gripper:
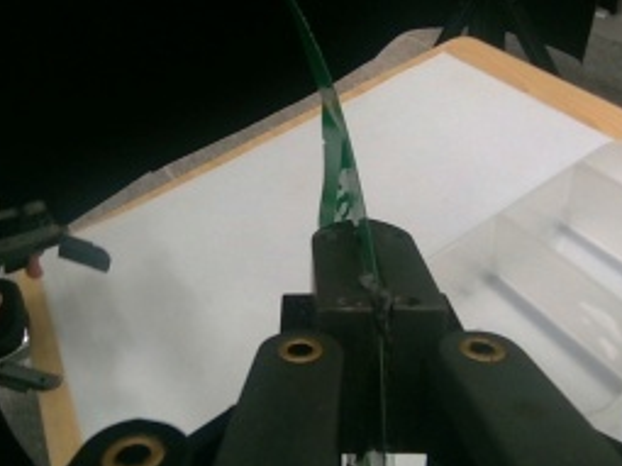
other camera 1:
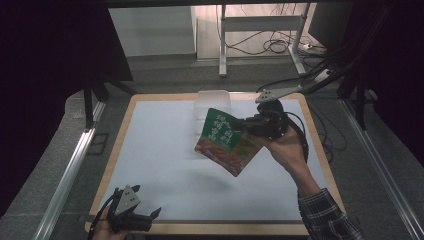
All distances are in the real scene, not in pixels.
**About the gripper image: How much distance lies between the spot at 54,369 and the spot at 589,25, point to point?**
About 143.7 centimetres apart.

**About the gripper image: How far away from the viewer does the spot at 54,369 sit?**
42.6 centimetres, roughly.

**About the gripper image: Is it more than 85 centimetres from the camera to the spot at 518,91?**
no

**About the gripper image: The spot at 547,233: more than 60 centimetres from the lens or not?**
no

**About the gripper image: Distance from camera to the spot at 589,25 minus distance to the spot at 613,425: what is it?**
by 102.3 centimetres

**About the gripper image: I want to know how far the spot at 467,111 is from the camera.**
Roughly 53.9 centimetres from the viewpoint.

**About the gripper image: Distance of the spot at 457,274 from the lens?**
Looks like 37.9 centimetres.

